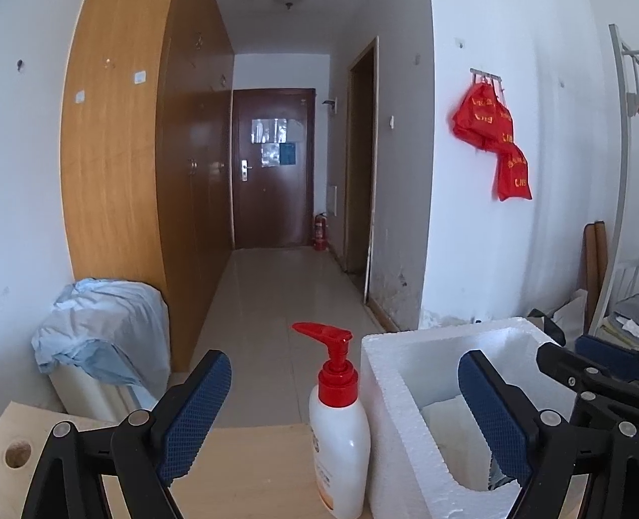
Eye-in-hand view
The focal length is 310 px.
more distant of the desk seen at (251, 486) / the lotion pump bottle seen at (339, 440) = The desk
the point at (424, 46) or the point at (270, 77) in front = The point at (424, 46)
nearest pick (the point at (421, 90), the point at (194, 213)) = The point at (421, 90)
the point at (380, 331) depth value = 196 cm
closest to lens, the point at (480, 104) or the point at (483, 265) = The point at (480, 104)
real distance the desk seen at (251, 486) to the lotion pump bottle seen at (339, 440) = 16 cm
